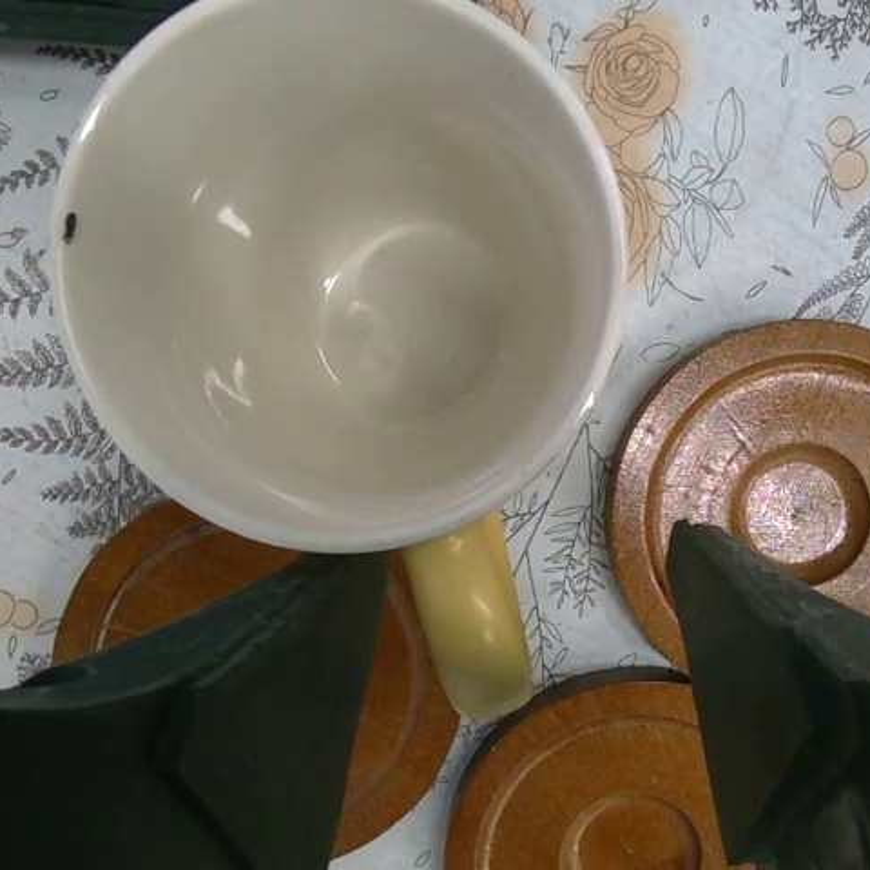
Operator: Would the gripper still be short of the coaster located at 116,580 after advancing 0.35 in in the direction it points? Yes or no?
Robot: Yes
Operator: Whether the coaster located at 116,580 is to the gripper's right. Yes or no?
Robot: No
